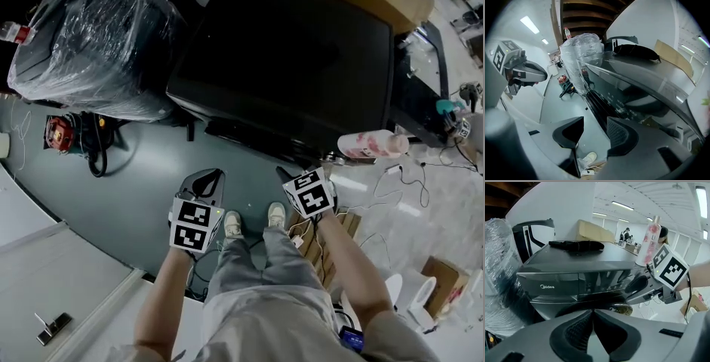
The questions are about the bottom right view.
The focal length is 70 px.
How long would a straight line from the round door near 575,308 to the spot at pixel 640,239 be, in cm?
629.5 cm
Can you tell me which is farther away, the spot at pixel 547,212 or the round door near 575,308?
The spot at pixel 547,212
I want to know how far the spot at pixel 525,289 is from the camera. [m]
0.178 m
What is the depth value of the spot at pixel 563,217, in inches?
42.3 in
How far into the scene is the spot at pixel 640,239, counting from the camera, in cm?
497.6 cm
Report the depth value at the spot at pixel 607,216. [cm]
491.6 cm
